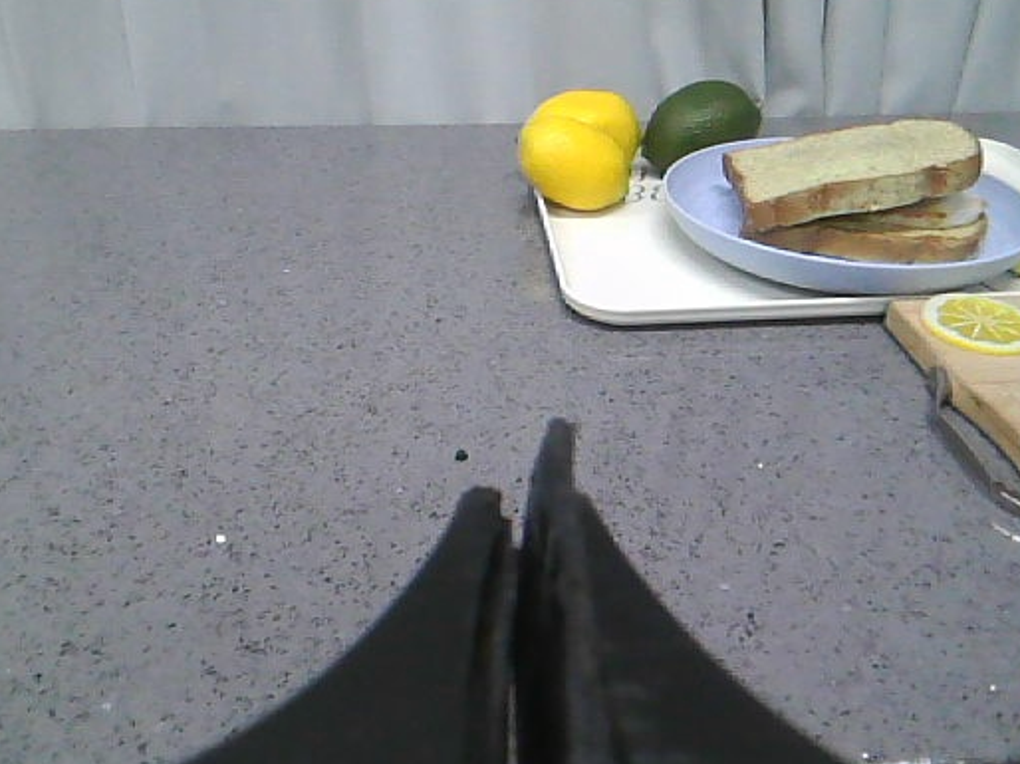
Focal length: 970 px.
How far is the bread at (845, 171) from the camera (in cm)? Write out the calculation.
True size ≈ 14.0 cm
Edge pixels: (736, 194), (979, 145)
Size in the image = sqrt((979 - 736)^2 + (194 - 145)^2) = 248 px
Distance from the camera = focal length * true size / size in the image = 970 * 14.0 / 248 = 54.8 cm
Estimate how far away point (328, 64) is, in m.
0.806
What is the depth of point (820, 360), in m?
0.503
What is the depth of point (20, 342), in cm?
50.8
